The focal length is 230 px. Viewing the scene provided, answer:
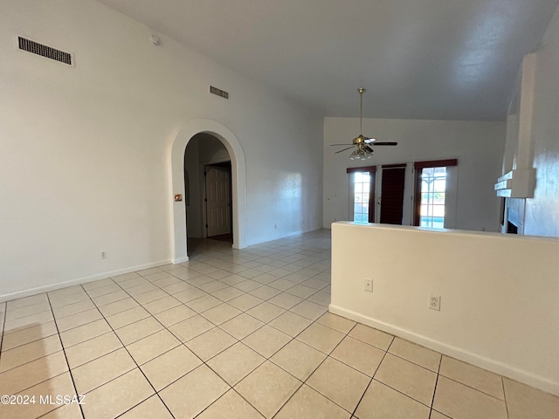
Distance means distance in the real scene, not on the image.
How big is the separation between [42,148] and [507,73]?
610 cm

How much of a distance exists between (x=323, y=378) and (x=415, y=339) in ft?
2.90

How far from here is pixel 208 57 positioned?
4.27 metres

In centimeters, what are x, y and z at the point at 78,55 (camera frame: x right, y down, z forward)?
(-259, -198, 295)

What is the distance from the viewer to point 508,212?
426 centimetres

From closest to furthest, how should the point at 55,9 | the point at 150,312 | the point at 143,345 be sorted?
the point at 143,345 < the point at 150,312 < the point at 55,9

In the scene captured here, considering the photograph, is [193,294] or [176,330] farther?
[193,294]

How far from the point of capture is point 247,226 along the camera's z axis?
17.0 feet

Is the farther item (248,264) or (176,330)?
(248,264)

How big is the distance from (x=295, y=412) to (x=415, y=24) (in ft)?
12.0

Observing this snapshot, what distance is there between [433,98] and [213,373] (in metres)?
5.46

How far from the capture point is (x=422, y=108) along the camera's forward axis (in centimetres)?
513

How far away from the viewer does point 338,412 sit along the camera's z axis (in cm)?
126

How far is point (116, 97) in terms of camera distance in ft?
10.8

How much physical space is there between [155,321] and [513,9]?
4.36 m

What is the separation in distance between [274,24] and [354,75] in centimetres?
165

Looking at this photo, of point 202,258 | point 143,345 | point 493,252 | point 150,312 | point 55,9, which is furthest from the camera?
point 202,258

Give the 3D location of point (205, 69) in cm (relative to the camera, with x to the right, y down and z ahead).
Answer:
(-137, -260, 426)

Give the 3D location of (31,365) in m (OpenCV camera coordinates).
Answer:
(-1.77, 1.11, 1.63)

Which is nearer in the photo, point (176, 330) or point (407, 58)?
point (176, 330)

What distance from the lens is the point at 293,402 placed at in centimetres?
133

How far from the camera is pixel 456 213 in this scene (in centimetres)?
575

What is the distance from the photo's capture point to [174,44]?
381 centimetres
